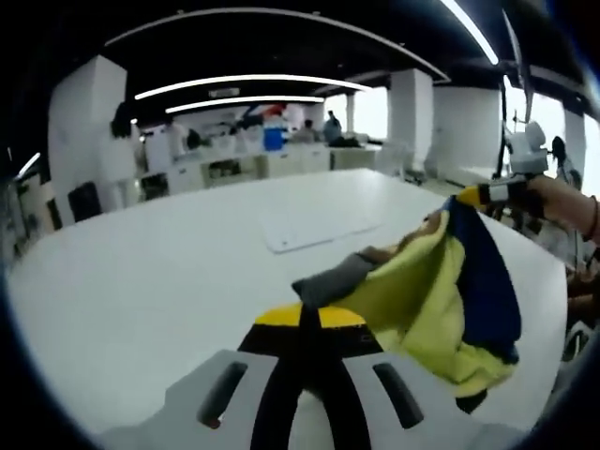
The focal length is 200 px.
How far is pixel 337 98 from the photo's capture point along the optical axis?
18.697 feet

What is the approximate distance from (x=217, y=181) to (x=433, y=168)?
4.397 metres

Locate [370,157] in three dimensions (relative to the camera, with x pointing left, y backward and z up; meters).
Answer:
(-0.947, -2.763, 0.920)

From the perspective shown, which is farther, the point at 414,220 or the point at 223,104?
the point at 223,104

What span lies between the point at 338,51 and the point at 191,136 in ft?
16.033

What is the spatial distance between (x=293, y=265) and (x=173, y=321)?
0.227 m

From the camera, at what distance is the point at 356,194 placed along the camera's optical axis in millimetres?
704

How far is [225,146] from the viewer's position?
194.9 centimetres

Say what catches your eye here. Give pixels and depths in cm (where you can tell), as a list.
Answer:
- flat white template sheet [319,232]: 45.7 cm
- white table [169,271]: 31.5 cm
- yellow garment [427,300]

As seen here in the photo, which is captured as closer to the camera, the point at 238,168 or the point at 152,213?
the point at 152,213

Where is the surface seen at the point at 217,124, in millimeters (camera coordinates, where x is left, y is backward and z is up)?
(2824, -5363, 3036)

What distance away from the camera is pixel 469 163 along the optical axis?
3163 millimetres

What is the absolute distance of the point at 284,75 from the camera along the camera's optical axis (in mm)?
4054

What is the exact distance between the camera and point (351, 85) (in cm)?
481.2

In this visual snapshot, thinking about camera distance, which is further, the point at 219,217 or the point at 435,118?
the point at 435,118

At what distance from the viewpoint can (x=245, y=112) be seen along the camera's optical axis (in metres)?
5.507

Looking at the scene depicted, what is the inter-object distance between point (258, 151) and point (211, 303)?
2203 millimetres

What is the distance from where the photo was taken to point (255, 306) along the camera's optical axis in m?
0.261
